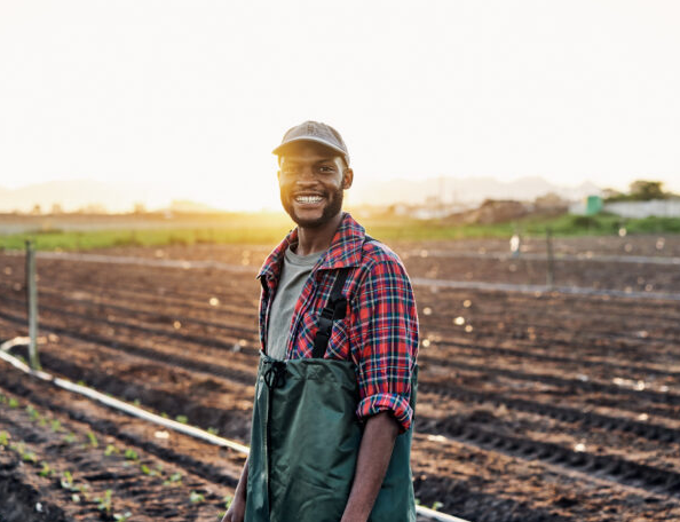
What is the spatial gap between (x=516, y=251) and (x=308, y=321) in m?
20.3

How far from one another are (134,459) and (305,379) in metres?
3.89

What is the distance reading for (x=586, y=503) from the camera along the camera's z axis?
4645 millimetres

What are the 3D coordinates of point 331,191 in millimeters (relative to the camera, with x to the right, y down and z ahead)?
(-25, -201, 2092)

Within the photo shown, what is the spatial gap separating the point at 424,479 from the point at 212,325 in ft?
22.3

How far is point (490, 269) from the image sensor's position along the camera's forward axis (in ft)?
68.0

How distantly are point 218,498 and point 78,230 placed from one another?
184 feet

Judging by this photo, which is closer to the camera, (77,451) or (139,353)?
(77,451)

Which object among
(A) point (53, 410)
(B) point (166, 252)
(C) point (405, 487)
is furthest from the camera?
(B) point (166, 252)

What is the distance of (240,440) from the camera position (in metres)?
6.20

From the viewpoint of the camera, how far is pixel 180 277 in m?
18.6

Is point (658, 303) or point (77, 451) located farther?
point (658, 303)

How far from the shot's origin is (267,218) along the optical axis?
79875 millimetres

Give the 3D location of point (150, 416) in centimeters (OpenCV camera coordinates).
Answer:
(-171, 140, 649)

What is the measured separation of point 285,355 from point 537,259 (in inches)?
893

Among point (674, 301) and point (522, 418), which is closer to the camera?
point (522, 418)

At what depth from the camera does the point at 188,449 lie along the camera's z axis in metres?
5.68

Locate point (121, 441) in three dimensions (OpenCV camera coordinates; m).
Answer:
(-1.78, 1.47, 5.89)

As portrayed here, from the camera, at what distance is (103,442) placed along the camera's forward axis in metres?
5.77

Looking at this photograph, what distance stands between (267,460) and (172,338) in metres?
8.64

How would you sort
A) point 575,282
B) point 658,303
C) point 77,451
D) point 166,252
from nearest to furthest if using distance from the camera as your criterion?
1. point 77,451
2. point 658,303
3. point 575,282
4. point 166,252

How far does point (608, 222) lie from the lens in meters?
57.2

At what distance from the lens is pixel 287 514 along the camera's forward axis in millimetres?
2008
